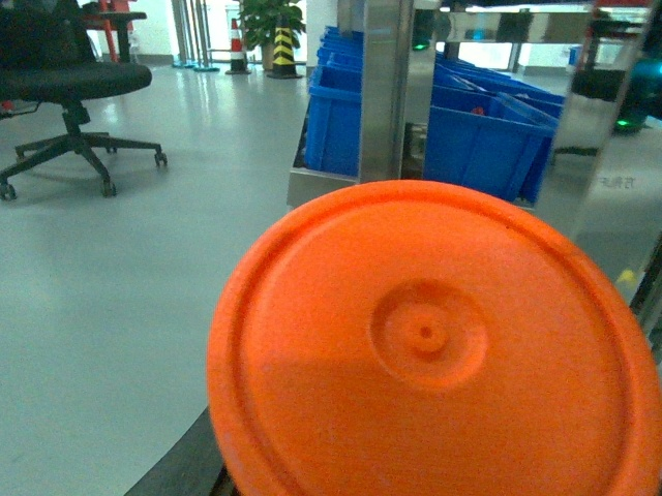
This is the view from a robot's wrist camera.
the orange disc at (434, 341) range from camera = 73 mm
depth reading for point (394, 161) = 707 mm
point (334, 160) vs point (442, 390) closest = point (442, 390)
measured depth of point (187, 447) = 75 mm
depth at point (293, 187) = 816 mm
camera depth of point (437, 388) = 71 mm
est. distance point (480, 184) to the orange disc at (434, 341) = 855 mm
